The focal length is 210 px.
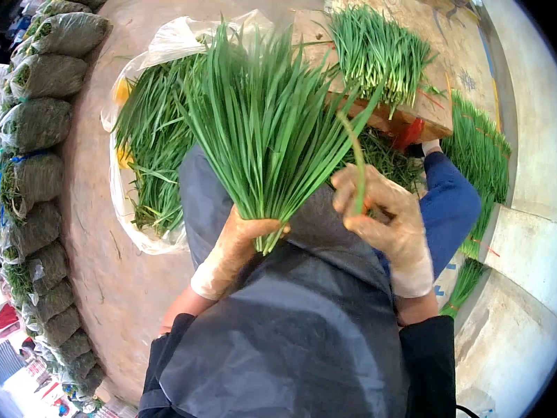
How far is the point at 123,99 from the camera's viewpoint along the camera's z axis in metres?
0.406

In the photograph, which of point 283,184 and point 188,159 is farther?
point 188,159

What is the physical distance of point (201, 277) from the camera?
12.96 inches

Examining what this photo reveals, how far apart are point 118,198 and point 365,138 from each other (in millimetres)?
773

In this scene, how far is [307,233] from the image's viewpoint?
0.405 metres

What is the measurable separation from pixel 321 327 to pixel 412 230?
0.509ft

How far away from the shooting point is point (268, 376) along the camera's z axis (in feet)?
0.532

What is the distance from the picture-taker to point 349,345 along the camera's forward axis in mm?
200

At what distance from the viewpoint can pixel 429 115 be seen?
0.424 meters

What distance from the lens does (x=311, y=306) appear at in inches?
10.54

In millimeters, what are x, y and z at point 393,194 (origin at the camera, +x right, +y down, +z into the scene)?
(110, -14, 182)

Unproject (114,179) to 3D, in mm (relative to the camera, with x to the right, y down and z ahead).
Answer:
(-439, -82, 445)

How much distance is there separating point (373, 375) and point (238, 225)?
0.262 meters

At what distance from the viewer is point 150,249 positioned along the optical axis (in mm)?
469

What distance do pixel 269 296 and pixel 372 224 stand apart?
19.4 cm

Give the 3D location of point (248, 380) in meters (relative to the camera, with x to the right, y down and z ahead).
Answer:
(-0.025, 0.167, 0.157)

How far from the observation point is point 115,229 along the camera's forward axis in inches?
37.73

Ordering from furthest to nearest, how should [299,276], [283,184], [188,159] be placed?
[188,159] > [299,276] > [283,184]

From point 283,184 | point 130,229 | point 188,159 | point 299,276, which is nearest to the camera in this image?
point 283,184

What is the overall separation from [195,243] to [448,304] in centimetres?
118.0

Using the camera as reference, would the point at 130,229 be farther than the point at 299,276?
Yes

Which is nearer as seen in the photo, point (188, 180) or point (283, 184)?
point (283, 184)

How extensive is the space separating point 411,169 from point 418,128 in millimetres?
319
